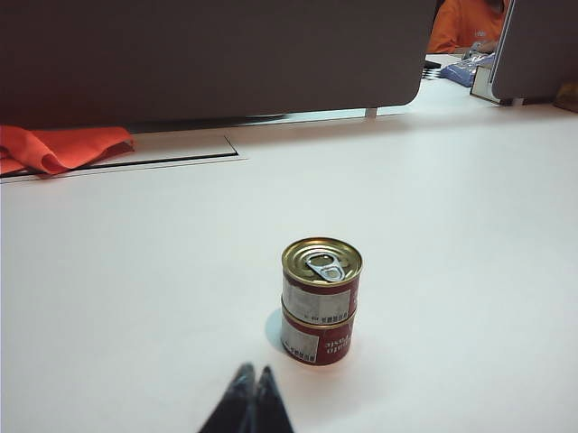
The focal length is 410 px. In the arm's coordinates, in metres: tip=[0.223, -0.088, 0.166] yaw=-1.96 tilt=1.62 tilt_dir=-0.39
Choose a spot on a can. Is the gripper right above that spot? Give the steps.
Can: at (321, 266)
Where the gripper would land: below the picture
Error right in the picture ≈ 0.026 m
Error up in the picture ≈ 0.156 m
Picture right, in the arm's axes = (cos(yaw), sin(yaw)) = (cos(-1.96), sin(-1.96)) = (-0.379, -0.925)
Picture up, in the arm's axes = (-sin(yaw), cos(yaw)) = (0.925, -0.379)
Move = error right × picture right + error up × picture up = 0.026 × (-0.379, -0.925) + 0.156 × (0.925, -0.379) = (0.134, -0.083) m
Goal = tip + move = (0.223, -0.088) + (0.134, -0.083) = (0.357, -0.171) m
Distance to move = √(0.134² + (-0.083)²) = 0.158 m
Lined up (within 0.02 m)? 0.158 ≥ 0.02, so no
